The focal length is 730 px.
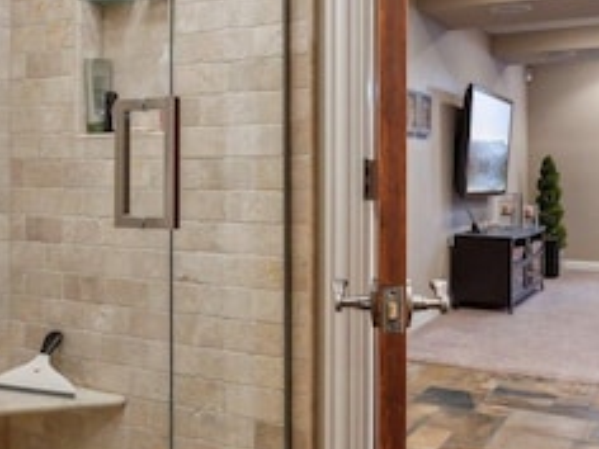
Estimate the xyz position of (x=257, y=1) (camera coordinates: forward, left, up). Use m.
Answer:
(1.80, 0.11, 0.57)

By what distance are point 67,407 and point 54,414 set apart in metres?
0.05

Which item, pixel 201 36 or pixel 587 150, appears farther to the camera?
pixel 587 150

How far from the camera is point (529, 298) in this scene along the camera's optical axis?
6.90m

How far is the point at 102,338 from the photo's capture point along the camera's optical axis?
7.21 feet

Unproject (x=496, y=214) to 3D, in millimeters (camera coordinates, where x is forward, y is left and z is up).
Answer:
(7798, -2061, 134)

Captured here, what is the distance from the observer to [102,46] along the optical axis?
7.29ft

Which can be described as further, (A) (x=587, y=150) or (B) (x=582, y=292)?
(A) (x=587, y=150)

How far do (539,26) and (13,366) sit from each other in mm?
6023

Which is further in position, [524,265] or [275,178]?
[524,265]

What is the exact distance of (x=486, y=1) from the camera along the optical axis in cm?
545

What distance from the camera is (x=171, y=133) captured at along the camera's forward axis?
201cm

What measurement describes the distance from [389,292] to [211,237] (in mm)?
766

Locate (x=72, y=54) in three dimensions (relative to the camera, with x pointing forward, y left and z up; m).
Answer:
(2.21, 0.72, 0.54)

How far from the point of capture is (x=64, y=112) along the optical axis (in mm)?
2229

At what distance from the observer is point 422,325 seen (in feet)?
17.9

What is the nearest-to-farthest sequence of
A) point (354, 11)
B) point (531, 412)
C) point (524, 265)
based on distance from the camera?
point (354, 11), point (531, 412), point (524, 265)

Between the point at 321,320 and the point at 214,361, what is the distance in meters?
0.33

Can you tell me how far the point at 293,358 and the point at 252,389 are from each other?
0.14 meters

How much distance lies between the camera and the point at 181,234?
2.00 meters

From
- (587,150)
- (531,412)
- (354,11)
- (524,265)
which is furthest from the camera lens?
(587,150)

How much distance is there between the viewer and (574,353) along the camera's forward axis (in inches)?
190

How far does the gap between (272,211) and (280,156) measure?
14cm
